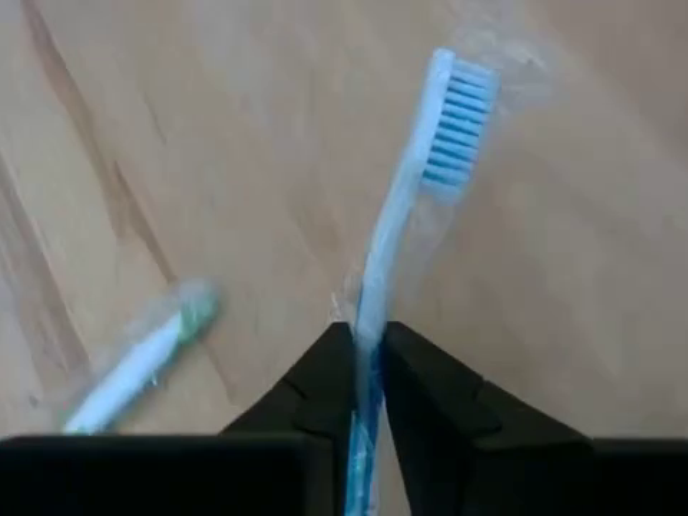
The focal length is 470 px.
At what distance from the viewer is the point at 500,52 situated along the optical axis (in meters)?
0.135

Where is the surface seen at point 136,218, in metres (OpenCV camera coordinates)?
(-0.076, -0.014, 0.165)

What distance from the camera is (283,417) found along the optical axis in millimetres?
62

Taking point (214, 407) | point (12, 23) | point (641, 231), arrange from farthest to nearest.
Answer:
point (12, 23) → point (214, 407) → point (641, 231)

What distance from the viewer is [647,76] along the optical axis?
0.123m

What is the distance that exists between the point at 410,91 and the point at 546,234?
5.8 centimetres

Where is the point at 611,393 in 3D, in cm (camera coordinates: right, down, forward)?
(6.5, 3.3, 11.5)

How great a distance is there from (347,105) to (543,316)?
0.278 ft

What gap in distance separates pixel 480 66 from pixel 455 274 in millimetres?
61

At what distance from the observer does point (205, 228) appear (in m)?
0.156

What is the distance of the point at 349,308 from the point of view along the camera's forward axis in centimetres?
13.7

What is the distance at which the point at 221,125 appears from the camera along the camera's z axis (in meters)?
0.160

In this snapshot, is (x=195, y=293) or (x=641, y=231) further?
(x=195, y=293)

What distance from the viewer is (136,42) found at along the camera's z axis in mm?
178

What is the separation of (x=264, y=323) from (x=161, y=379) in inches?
1.67

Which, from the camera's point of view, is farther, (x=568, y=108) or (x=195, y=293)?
(x=195, y=293)

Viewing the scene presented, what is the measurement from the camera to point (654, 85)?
0.402 ft
